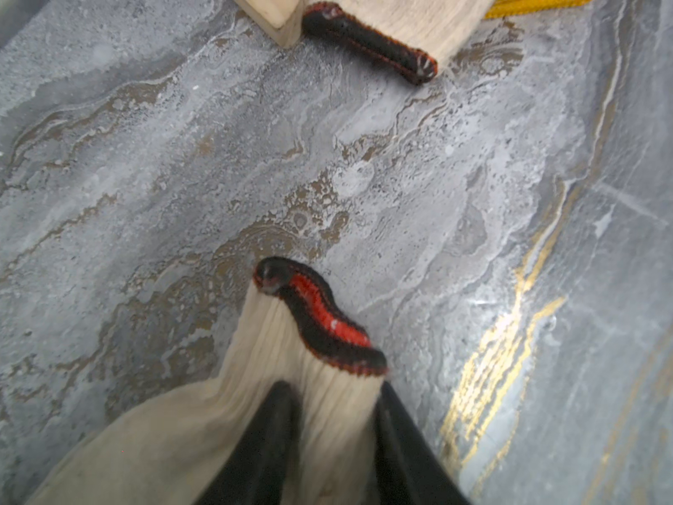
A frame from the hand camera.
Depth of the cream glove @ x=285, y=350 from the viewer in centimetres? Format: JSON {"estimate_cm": 9}
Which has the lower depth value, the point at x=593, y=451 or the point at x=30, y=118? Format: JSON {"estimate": "point at x=593, y=451"}
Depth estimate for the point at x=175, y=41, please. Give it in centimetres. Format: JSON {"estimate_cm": 12}
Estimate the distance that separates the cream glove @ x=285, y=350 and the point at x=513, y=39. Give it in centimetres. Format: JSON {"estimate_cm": 14}
